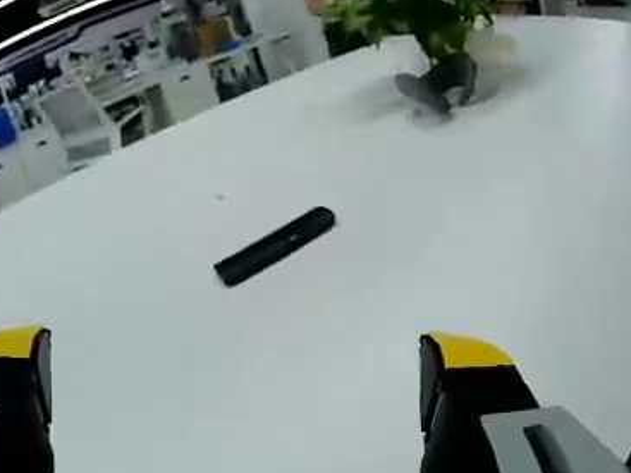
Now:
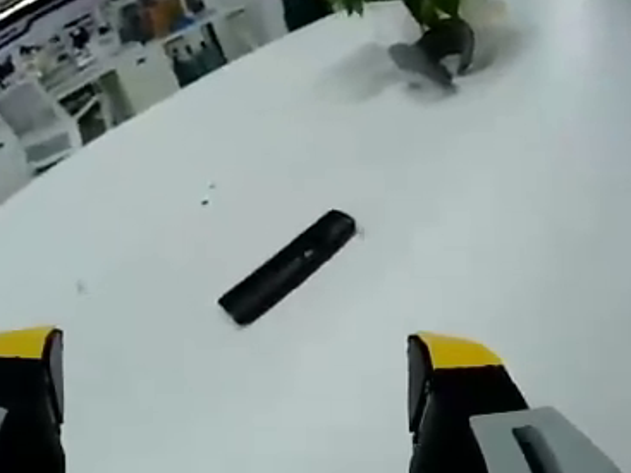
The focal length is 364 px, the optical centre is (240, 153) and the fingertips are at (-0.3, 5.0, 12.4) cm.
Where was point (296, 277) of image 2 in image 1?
[280, 254]
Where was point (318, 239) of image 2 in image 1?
[302, 228]
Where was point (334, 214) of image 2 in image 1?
[319, 209]
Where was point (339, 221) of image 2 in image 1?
[322, 215]
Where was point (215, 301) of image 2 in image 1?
[211, 268]
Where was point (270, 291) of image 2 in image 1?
[257, 263]
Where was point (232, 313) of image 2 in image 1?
[223, 276]
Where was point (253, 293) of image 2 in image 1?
[242, 263]
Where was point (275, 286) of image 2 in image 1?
[262, 259]
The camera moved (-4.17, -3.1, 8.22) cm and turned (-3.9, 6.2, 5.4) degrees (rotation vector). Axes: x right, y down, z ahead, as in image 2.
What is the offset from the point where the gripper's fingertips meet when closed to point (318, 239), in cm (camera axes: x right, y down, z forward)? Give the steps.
In image 1: (302, 228)
Lens distortion: small
With the camera's turn undone = (302, 228) rotated by (3.9, -6.2, -5.4) degrees = (267, 198)
Parallax in x = 267 - 318 = -51 px
Pixels from centre = 267 - 240 = 27 px
Depth = (focal length * move right - pixels from centre * move ahead) / parallax = (364 * (-4.17) - 27 * 8.22) / (-51) = (-1517.88 - 221.94) / (-51) = -1739.82 / (-51) = 34.1 cm
Right of the camera ≈ 7.6 cm
Down from the camera ≈ 8.4 cm
Offset = (right, down, depth) - fingertips = (7.6, 8.4, 34.1) - (-0.3, 5.0, 12.4) = (7.9, 3.4, 21.7) cm
Between the fingers? no
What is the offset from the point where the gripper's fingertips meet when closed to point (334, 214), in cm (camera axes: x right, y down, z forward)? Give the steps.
In image 1: (319, 209)
Lens distortion: small
With the camera's turn undone = (319, 209) rotated by (3.9, -6.2, -5.4) degrees = (282, 177)
Parallax in x = 282 - 334 = -52 px
Pixels from centre = 282 - 240 = 42 px
Depth = (focal length * move right - pixels from centre * move ahead) / parallax = (364 * (-4.17) - 42 * 8.22) / (-52) = (-1517.88 - 345.24) / (-52) = -1863.12 / (-52) = 35.8 cm
Right of the camera ≈ 9.5 cm
Down from the camera ≈ 6.2 cm
Offset = (right, down, depth) - fingertips = (9.5, 6.2, 35.8) - (-0.3, 5.0, 12.4) = (9.8, 1.2, 23.4) cm
Between the fingers? no
